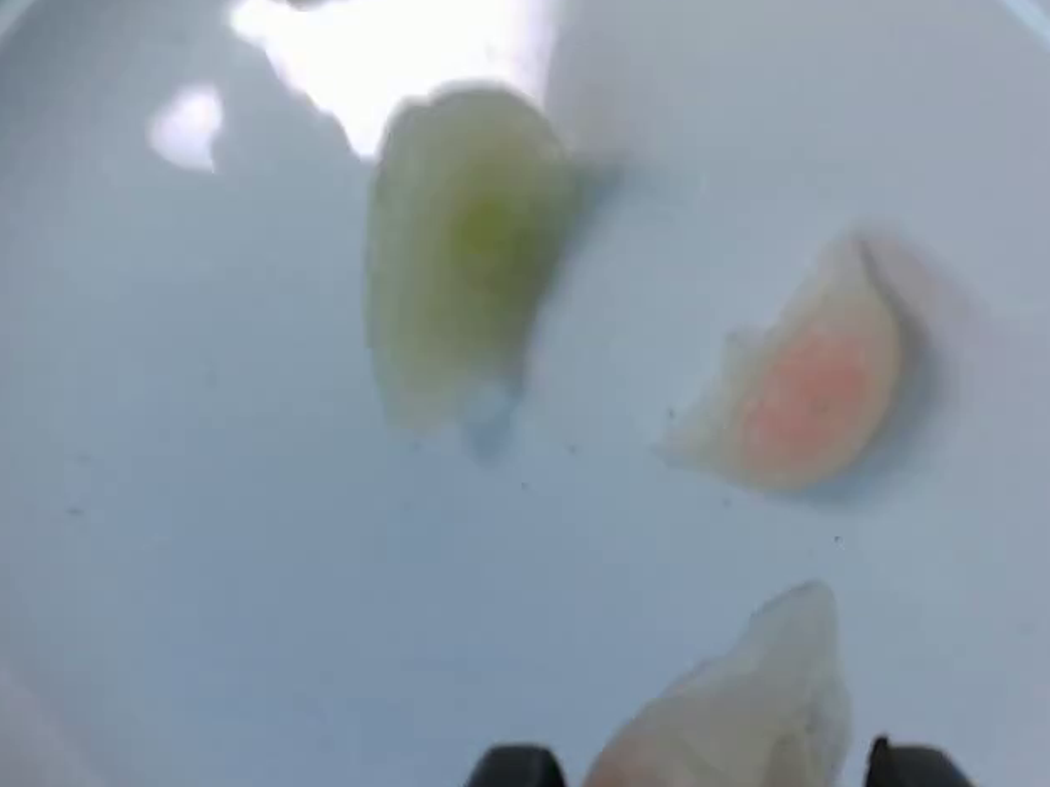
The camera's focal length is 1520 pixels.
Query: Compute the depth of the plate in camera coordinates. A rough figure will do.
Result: It's 30 centimetres away.
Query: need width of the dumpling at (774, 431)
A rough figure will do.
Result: 3 centimetres or so.
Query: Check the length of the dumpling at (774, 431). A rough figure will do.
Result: Probably 4 centimetres.
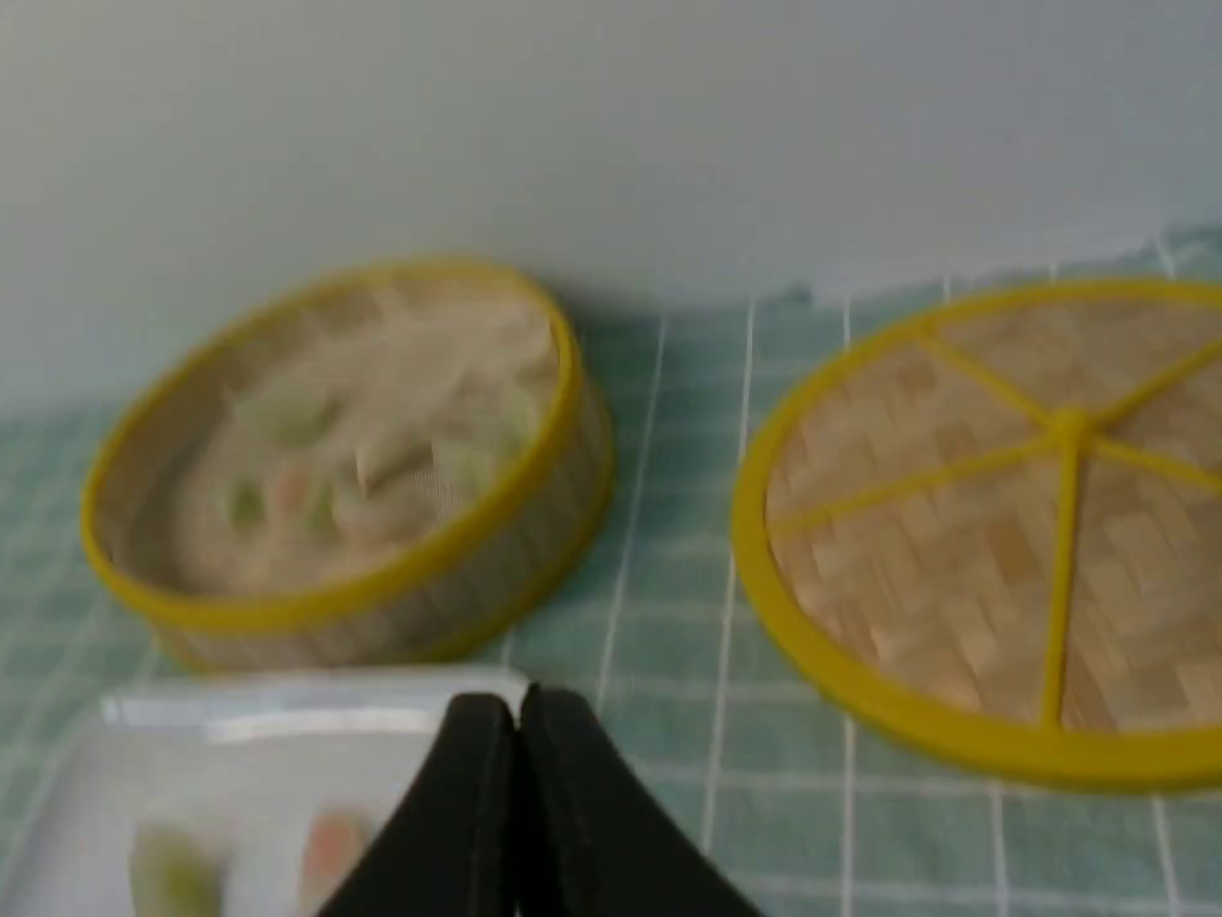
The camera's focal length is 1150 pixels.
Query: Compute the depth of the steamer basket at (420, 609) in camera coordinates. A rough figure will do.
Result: It's 48 centimetres away.
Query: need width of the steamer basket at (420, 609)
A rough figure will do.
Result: 23 centimetres or so.
